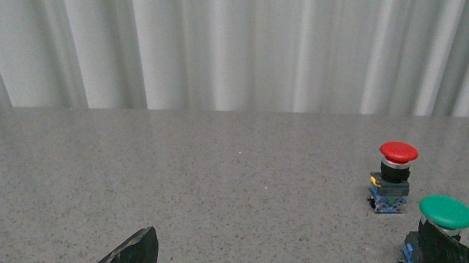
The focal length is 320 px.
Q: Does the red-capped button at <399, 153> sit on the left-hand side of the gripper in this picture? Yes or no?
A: No.
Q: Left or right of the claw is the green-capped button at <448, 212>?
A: right
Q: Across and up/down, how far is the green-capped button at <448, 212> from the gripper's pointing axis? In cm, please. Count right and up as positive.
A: (14.0, -8.4)
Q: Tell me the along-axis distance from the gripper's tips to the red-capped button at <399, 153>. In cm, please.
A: 21.4
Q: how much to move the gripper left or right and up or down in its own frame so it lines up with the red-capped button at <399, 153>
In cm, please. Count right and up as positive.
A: (14.2, -8.5)
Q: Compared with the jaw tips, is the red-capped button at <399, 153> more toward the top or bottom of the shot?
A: Top.
